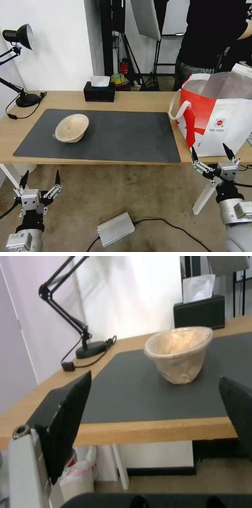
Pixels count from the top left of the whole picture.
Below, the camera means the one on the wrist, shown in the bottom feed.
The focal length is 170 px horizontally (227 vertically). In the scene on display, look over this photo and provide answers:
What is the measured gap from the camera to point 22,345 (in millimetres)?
1071

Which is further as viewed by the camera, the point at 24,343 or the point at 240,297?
the point at 240,297

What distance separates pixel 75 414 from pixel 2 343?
105.4cm

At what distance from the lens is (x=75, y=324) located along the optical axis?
0.790 metres

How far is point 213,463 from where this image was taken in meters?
1.153

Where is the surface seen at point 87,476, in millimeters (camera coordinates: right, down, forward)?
(-229, 432, 1059)

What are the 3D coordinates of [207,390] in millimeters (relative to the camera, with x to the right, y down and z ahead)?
(162, 13, 325)

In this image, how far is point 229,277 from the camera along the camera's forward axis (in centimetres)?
232.9

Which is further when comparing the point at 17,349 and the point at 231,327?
the point at 17,349

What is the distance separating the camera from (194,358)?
0.314 m

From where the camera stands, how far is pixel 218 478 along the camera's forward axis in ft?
3.481

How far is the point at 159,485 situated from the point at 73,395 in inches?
46.87

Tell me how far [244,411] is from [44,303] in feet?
3.584

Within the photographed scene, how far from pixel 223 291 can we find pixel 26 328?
2.560 meters

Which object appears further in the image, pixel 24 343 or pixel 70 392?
pixel 24 343

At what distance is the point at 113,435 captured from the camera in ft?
1.035

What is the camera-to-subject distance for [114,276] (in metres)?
0.862
